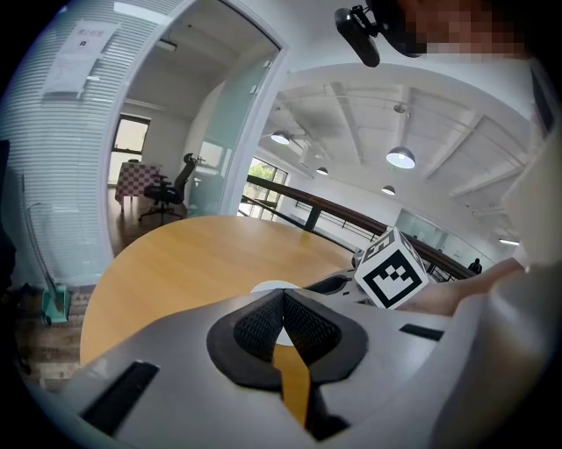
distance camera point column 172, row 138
Close to 2319 millimetres.

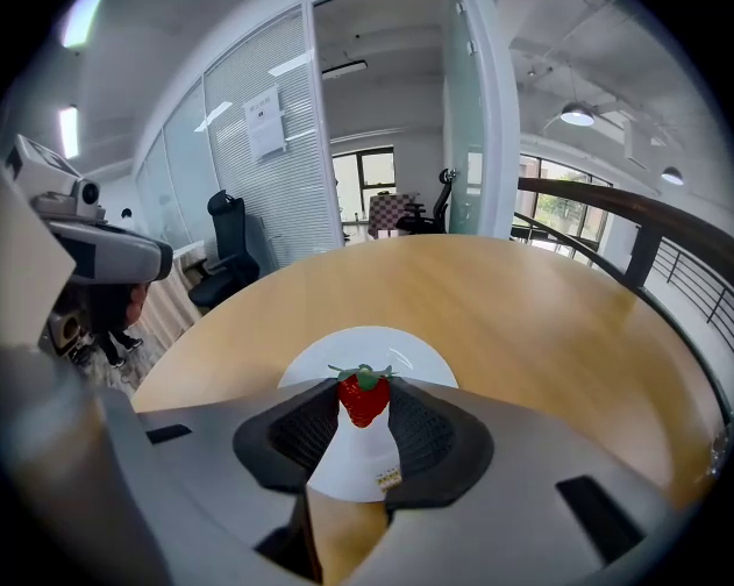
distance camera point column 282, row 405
Close to 63 millimetres.

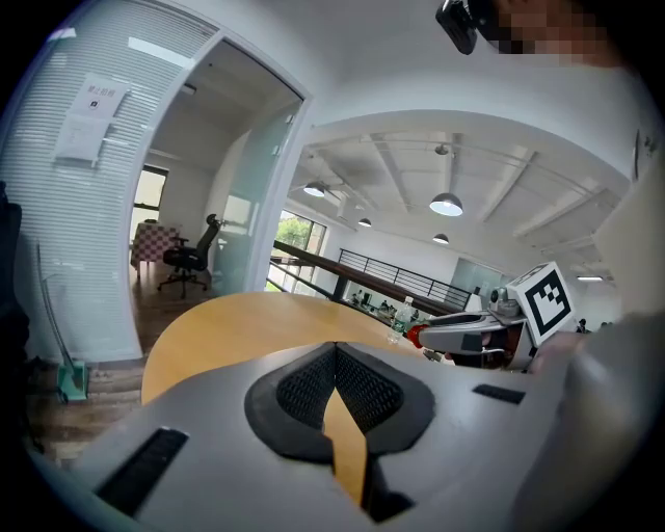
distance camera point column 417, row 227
Close to 5497 millimetres.

